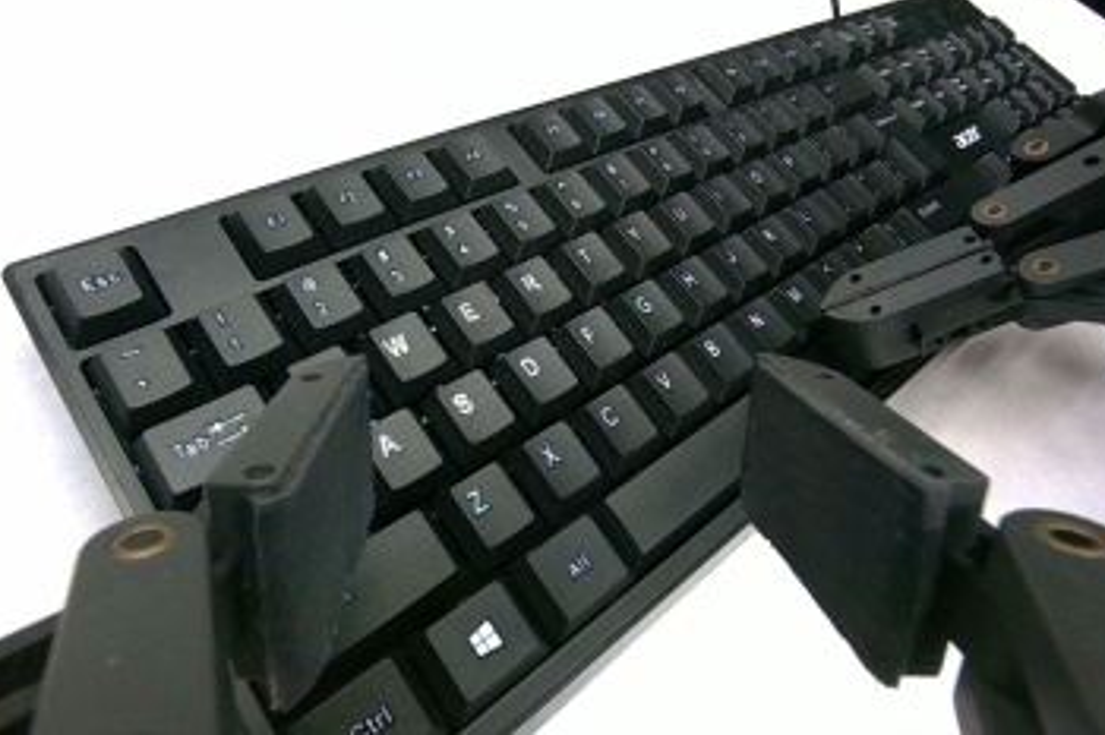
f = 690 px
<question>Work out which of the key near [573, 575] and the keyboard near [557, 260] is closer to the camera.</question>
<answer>the key</answer>
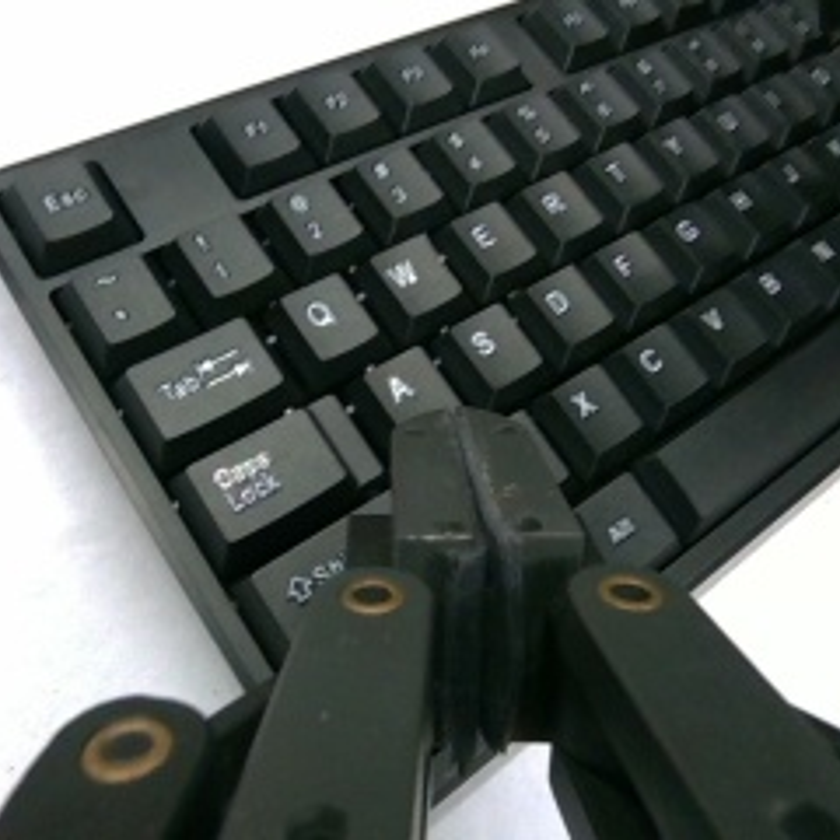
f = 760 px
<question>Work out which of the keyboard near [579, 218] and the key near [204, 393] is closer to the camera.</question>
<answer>the key</answer>
